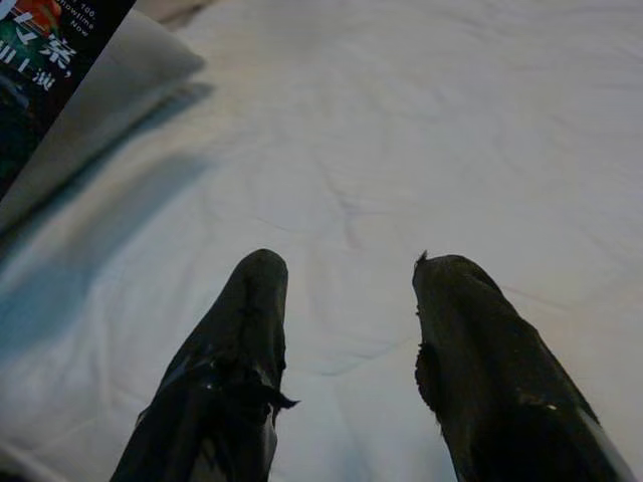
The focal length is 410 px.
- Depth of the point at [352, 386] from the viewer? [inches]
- 9.0 inches
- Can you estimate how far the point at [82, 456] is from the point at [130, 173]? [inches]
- 9.5 inches
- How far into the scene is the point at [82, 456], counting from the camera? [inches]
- 10.0 inches
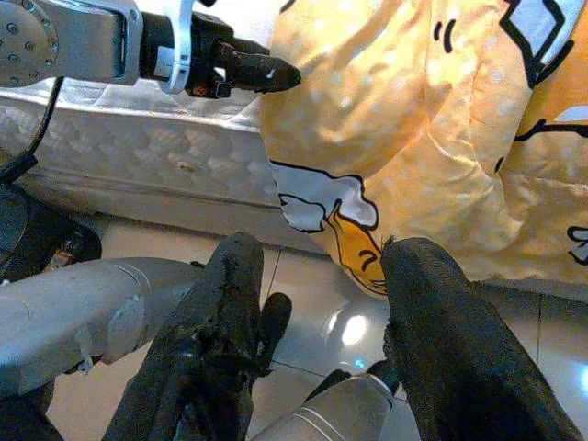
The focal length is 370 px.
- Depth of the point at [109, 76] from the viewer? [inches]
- 10.0 inches
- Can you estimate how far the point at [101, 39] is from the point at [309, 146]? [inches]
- 8.8 inches
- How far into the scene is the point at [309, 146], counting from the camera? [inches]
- 16.0 inches
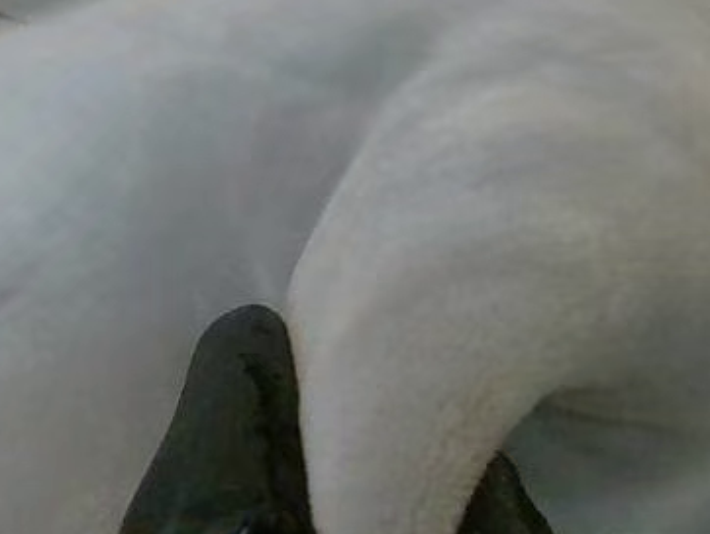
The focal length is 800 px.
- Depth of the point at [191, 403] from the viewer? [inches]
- 2.8 inches
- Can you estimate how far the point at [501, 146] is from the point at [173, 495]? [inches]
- 1.8 inches
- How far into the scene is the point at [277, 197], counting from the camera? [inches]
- 4.4 inches
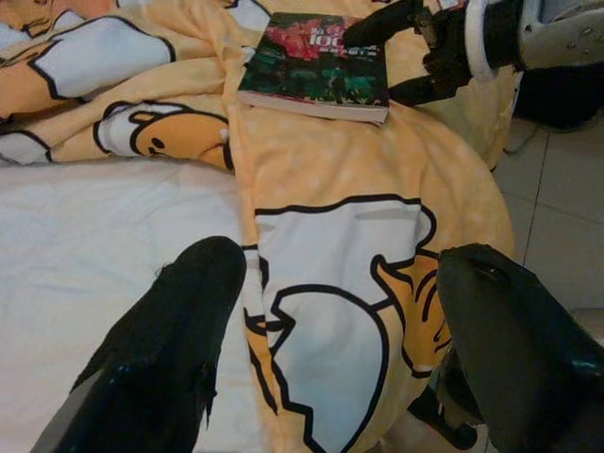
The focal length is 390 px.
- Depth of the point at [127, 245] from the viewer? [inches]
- 13.0 inches
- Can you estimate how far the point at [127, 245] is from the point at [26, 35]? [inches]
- 14.2 inches
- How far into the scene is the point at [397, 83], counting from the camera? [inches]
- 14.8 inches
